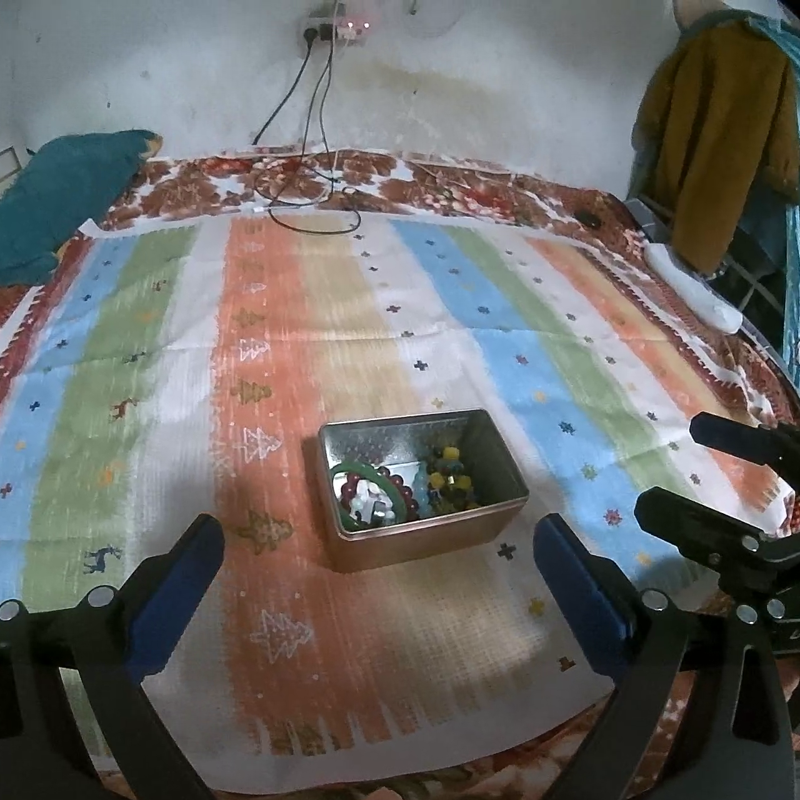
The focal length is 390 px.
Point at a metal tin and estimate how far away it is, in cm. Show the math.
Pixel: (383, 441)
Edge pixels: (413, 416), (433, 555)
Span in the image = √((433 - 413)² + (555 - 416)²) = 140 px
Real span ≈ 10.8 cm
Distance = focal length · real span / span in the image = 390 · 10.8 / 140 = 30.1 cm
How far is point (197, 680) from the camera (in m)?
0.18
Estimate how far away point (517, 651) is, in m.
0.23
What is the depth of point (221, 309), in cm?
44.8
